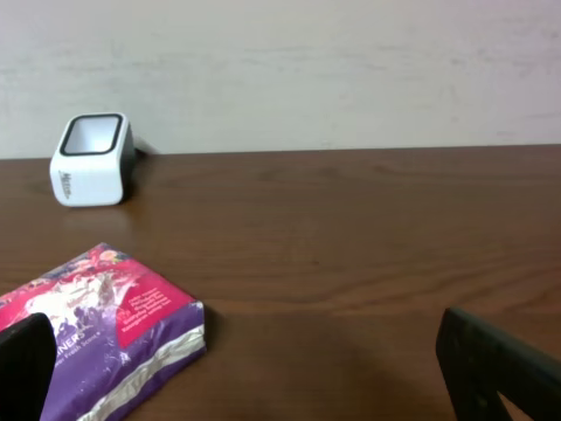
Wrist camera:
**farther from camera: the point at x=205, y=156 or the point at x=95, y=16?**
point at x=205, y=156

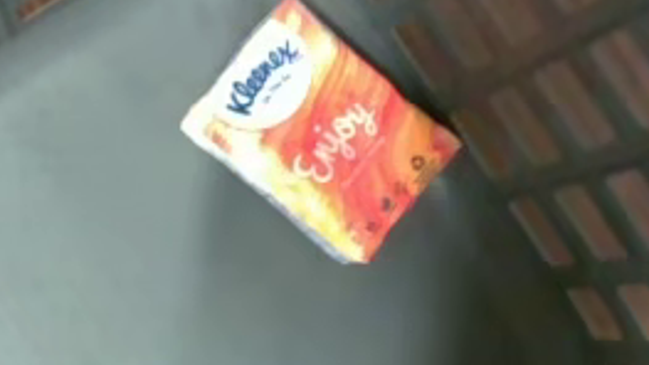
**farther from camera: the point at x=610, y=48 or the point at x=541, y=164?**
point at x=541, y=164

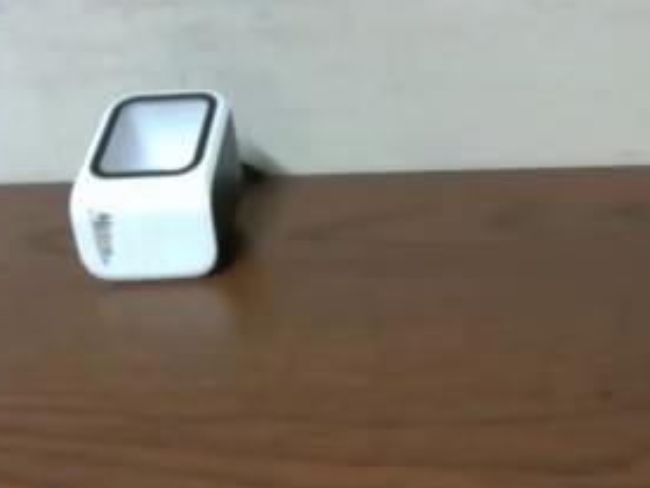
**farther from camera: the point at x=467, y=385 or the point at x=12, y=36?**
point at x=12, y=36

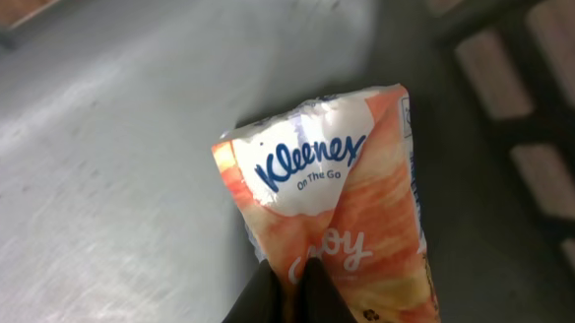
**farther from camera: the point at x=98, y=106 or the point at x=39, y=9?**
point at x=98, y=106

